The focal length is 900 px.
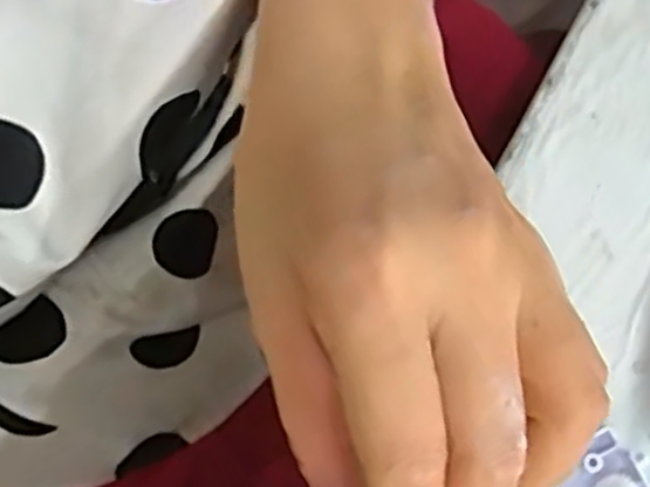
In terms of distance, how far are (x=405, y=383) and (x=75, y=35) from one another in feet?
0.51

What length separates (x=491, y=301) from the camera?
0.19 m

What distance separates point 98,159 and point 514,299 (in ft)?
0.46

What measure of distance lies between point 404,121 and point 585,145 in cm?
7.4

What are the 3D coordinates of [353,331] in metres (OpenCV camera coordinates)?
(0.006, 0.018, 0.186)

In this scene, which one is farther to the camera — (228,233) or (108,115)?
(228,233)

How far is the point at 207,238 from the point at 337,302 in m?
0.21

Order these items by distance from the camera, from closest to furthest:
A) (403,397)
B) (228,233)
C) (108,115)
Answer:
(403,397), (108,115), (228,233)

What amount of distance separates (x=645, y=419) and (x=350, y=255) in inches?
4.58

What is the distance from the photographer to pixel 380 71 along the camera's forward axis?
23.7cm

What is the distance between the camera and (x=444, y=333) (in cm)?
19.0

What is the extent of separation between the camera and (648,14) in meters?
0.28

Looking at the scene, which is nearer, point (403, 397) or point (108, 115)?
point (403, 397)

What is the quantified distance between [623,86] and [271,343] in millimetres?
138

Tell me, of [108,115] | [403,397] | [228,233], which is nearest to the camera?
[403,397]

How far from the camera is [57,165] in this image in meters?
0.28

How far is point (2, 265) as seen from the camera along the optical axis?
27.0 cm

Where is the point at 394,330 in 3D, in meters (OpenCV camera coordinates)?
(0.015, 0.018, 0.185)

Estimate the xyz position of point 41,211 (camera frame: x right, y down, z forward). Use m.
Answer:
(-0.082, -0.009, 0.278)

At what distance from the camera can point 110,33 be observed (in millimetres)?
275

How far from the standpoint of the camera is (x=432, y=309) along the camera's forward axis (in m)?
0.19

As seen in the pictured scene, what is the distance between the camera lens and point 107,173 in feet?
0.91
